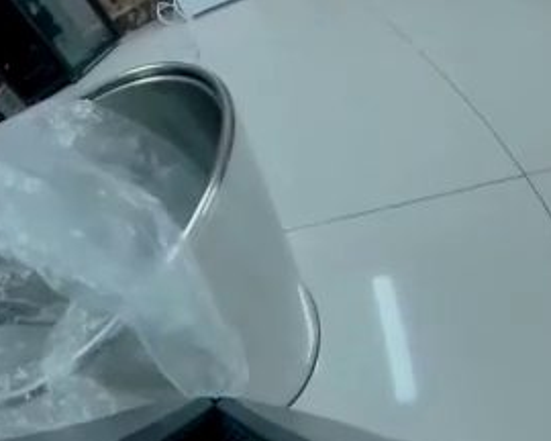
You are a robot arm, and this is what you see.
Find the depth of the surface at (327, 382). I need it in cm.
~33.0 centimeters.
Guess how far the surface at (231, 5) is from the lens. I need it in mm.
~1191 millimeters.
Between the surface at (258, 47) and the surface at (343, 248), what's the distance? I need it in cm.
~70.5 centimeters.
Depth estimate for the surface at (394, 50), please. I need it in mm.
~675 millimeters.
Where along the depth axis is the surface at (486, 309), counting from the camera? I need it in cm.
~33.2 centimeters.
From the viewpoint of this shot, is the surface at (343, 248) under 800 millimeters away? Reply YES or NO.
YES.
